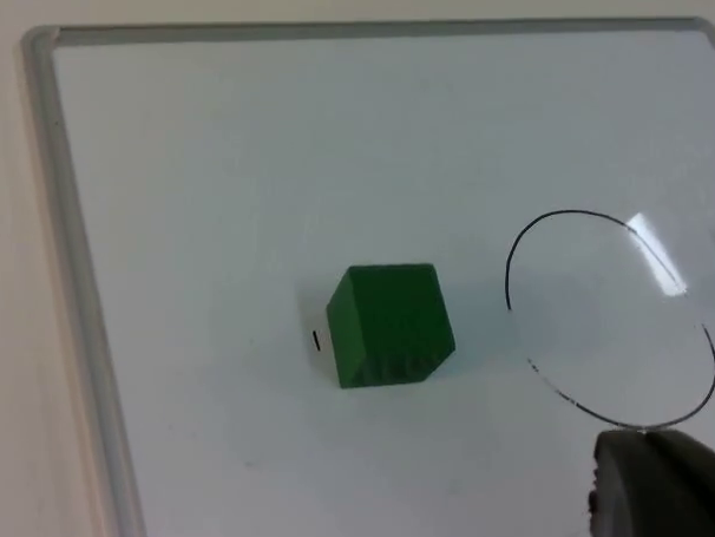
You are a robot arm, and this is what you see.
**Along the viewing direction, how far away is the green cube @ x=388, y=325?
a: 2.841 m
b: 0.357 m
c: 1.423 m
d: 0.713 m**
b

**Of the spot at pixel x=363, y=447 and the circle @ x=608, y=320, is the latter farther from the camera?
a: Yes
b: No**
a

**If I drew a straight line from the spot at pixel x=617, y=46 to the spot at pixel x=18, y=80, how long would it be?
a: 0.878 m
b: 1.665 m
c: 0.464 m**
c

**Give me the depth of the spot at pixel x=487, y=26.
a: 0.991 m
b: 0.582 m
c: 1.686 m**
b

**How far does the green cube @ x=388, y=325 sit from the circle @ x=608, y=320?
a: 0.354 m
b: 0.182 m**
b

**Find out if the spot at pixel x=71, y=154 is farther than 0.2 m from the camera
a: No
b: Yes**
b

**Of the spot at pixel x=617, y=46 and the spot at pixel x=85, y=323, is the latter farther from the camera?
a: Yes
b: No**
b

